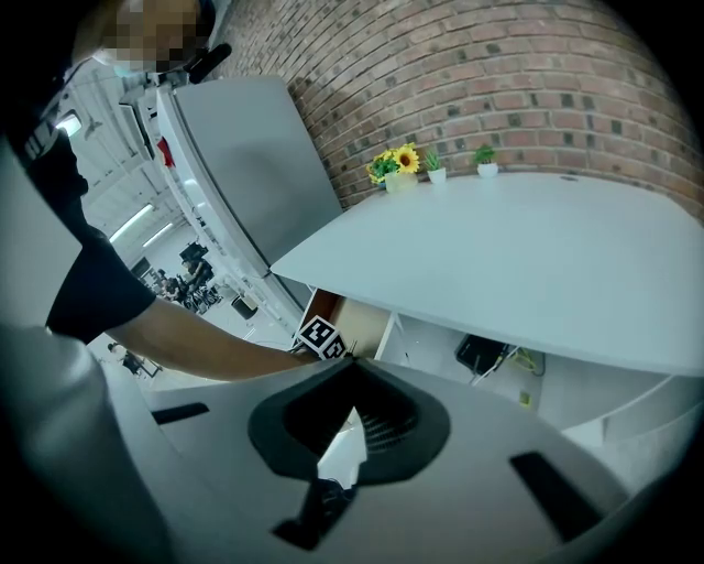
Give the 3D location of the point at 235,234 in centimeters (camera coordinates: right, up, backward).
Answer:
(-40.2, 15.4, -49.1)

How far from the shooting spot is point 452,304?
153 millimetres

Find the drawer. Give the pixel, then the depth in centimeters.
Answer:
(358, 318), 49.4 centimeters

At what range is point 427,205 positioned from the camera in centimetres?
37.0

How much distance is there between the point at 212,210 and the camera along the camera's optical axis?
42.6 centimetres

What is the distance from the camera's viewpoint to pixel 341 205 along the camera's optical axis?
921mm

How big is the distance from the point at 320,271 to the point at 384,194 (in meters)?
0.481

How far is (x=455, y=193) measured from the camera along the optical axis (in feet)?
1.205

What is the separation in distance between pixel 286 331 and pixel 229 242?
0.913m

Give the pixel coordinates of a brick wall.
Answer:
(528, 78)

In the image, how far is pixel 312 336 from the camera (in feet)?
1.047

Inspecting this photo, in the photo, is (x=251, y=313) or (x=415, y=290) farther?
(x=251, y=313)

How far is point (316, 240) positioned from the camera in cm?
46.8

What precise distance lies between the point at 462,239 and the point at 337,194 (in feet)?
2.689

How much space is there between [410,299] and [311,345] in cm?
21.7

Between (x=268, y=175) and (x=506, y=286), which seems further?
(x=268, y=175)

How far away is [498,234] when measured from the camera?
197 mm

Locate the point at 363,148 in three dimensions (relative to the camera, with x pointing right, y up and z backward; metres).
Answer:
(0.044, 0.568, -0.611)
